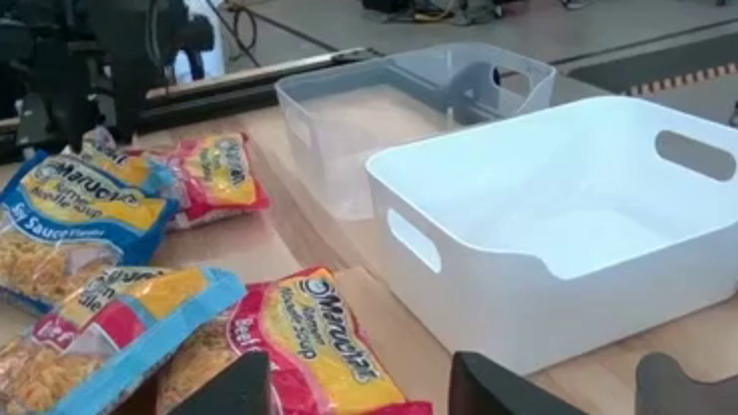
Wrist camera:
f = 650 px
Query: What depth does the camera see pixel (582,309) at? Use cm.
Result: Looks like 33.3cm.
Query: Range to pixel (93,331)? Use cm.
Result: Roughly 28.4cm.
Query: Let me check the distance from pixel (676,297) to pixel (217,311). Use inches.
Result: Straight line: 9.7in.
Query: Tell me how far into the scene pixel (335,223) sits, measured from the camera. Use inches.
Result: Around 18.8in.
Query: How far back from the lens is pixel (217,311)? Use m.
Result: 0.305m.
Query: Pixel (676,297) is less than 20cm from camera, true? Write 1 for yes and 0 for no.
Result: 0
